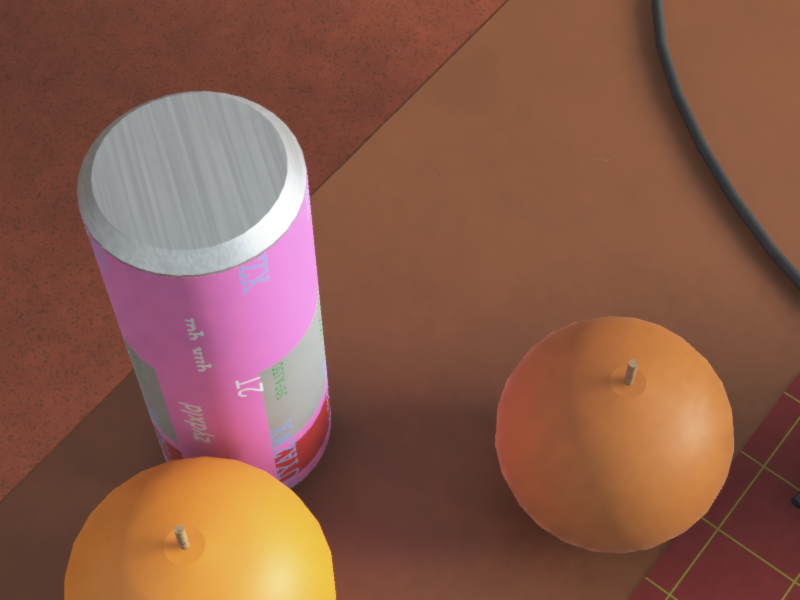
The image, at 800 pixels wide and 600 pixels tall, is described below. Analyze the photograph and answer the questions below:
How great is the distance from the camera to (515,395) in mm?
384

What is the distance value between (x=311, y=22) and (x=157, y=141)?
1.48m

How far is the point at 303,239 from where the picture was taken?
1.075 ft

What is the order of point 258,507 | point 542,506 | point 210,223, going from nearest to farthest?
point 210,223 → point 258,507 → point 542,506

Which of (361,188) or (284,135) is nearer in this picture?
(284,135)

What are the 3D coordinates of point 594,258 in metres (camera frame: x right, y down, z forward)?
(0.065, -0.014, 0.465)

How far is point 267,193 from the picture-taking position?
314mm

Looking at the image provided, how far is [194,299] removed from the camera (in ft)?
1.03

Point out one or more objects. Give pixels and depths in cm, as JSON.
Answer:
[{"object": "can", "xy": [213, 277], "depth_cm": 30.9}]

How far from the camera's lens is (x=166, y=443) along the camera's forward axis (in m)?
0.40

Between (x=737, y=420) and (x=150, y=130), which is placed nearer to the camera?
(x=150, y=130)

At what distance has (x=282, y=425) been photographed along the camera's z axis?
1.249ft

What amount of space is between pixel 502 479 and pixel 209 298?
141mm

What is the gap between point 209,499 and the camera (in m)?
0.35

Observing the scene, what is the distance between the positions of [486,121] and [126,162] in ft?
0.67

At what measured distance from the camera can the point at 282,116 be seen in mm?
1688

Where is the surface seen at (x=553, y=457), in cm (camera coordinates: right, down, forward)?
(4.1, 4.2, 36.9)
